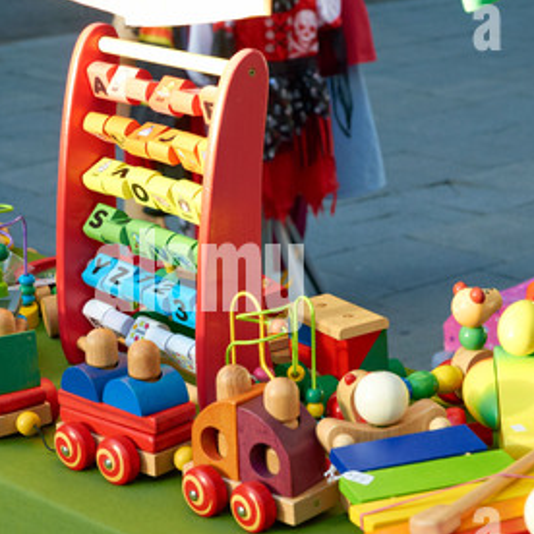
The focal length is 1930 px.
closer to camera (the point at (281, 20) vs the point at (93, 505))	The point at (93, 505).
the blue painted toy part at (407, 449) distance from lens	1.71 m.
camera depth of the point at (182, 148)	1.89 m.
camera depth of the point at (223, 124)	1.82 m.
